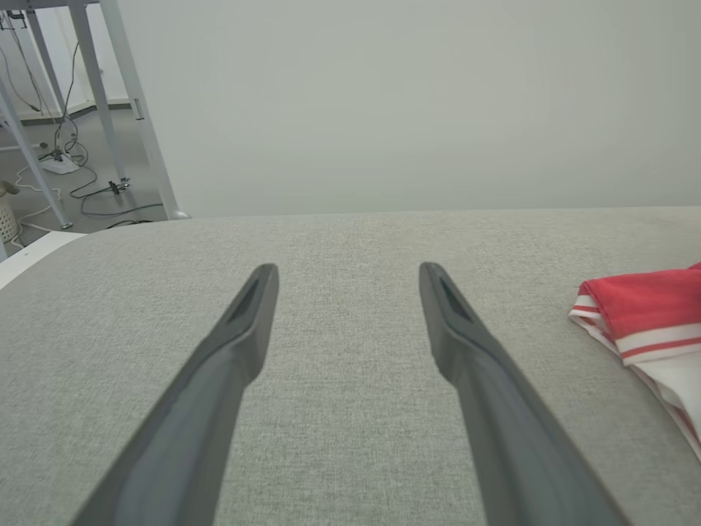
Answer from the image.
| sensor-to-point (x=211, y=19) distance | 497 millimetres |
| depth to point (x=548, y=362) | 232 millimetres |
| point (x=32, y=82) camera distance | 1926 millimetres |
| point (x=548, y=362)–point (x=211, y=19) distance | 600 millimetres |
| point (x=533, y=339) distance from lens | 248 millimetres |
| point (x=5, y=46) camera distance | 1805 millimetres |
